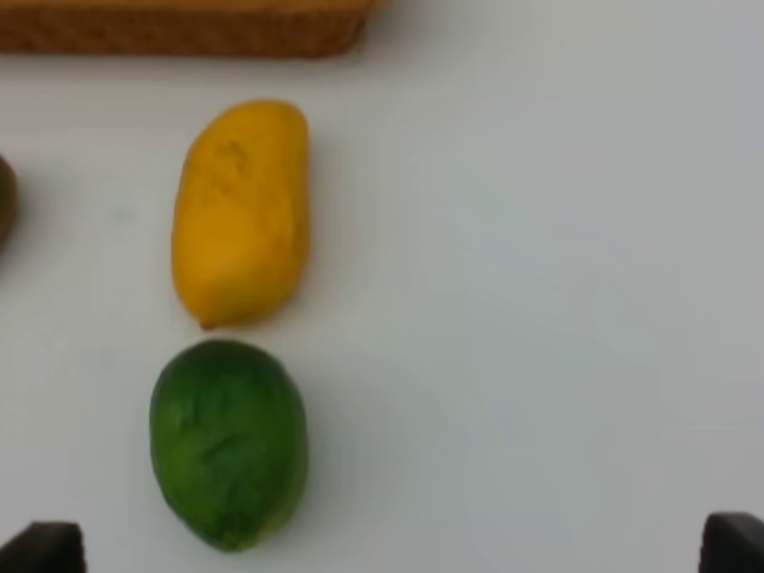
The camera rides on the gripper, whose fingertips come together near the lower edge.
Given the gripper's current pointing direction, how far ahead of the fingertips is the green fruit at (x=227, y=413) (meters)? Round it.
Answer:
Roughly 0.19 m ahead of the tips.
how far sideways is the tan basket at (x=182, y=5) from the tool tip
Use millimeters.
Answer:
Estimate: 84 mm to the left.
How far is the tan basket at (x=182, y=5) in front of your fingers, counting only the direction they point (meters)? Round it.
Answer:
0.35 m ahead.
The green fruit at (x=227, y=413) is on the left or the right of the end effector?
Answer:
Should be left.
